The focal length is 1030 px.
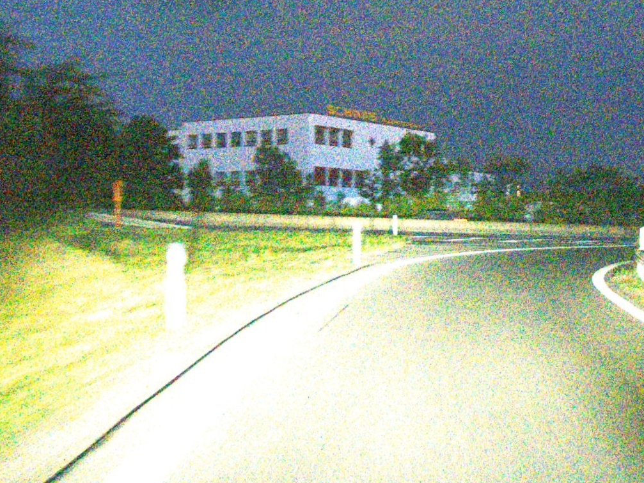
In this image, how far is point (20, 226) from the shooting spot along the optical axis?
17.5 meters

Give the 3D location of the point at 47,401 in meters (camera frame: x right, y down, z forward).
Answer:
(-2.04, 1.14, 7.99)

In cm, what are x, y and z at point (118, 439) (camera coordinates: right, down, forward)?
(-129, 119, 676)

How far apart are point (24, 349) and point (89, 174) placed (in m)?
8.27

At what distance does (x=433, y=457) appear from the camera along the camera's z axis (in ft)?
20.9

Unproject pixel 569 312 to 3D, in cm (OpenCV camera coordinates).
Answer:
(392, 107, 1616)

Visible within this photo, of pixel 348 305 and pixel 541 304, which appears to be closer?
pixel 348 305

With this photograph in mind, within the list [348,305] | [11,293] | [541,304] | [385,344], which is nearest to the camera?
[385,344]

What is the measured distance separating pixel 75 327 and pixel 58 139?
7.20 meters

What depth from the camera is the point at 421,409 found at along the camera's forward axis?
7.97 m

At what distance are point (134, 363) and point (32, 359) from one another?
3.20 feet

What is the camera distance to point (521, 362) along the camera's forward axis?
34.6 ft

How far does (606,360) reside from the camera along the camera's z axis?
1086cm

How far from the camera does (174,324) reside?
40.3 ft

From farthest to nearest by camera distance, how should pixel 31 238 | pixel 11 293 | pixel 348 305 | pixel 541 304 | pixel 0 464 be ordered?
pixel 31 238 → pixel 541 304 → pixel 348 305 → pixel 11 293 → pixel 0 464

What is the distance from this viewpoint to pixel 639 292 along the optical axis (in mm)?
20948

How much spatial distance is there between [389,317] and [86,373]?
579cm

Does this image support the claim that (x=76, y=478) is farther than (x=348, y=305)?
No

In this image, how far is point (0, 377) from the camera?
9.31m

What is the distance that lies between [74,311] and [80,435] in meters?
7.44

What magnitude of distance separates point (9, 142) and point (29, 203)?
11.1ft

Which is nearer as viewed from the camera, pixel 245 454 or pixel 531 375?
pixel 245 454

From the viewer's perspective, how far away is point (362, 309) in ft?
50.2
